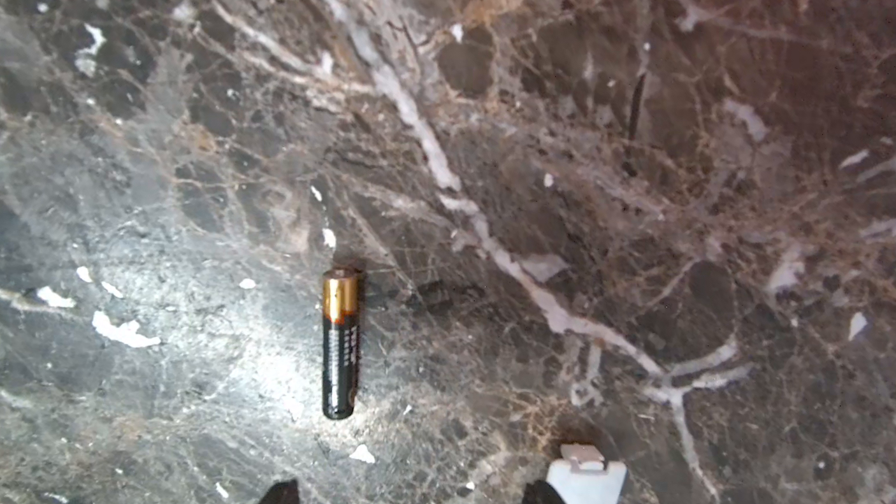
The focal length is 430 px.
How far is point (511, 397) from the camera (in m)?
0.142
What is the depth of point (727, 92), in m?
0.121
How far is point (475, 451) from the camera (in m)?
0.146
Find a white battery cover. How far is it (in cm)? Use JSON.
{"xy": [591, 494], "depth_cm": 14.1}
